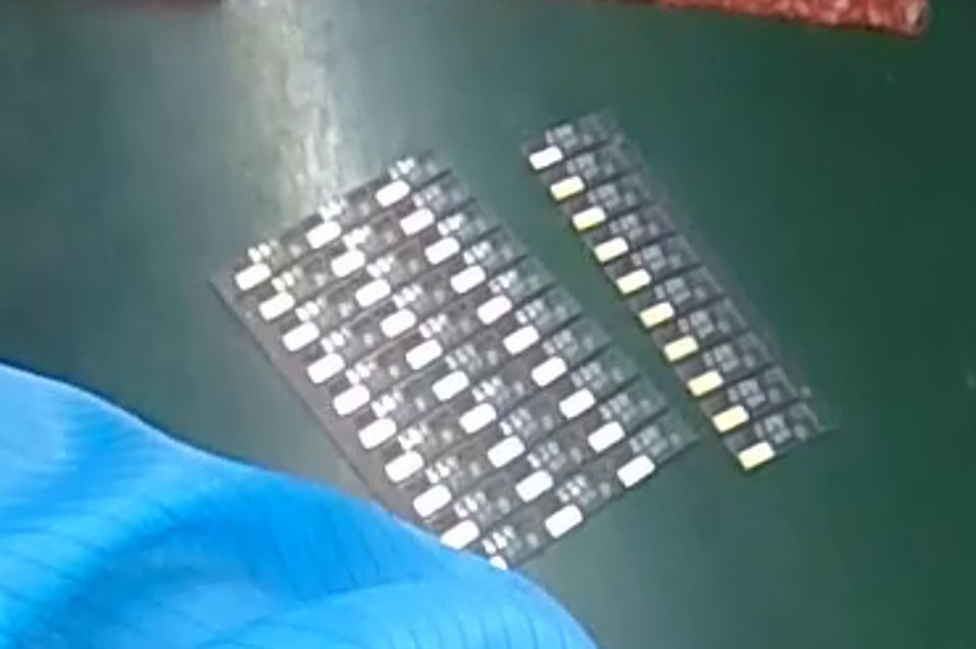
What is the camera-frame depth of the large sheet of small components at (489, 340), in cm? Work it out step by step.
Edges: (304, 218), (595, 519)
Actual size across the line of sight: about 9.4 cm
Size in pixels = sqrt((595 - 304)^2 + (519 - 218)^2) = 419 px
Focal length: about 1530 px
Distance = focal length * actual size / size in pixels = 1530 * 9.4 / 419 = 34.3 cm
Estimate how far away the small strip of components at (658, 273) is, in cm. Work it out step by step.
Edges: (549, 127), (790, 452)
Actual size across the line of sight: about 9.4 cm
Size in pixels = sqrt((790 - 549)^2 + (452 - 127)^2) = 405 px
Distance = focal length * actual size / size in pixels = 1530 * 9.4 / 405 = 35.5 cm
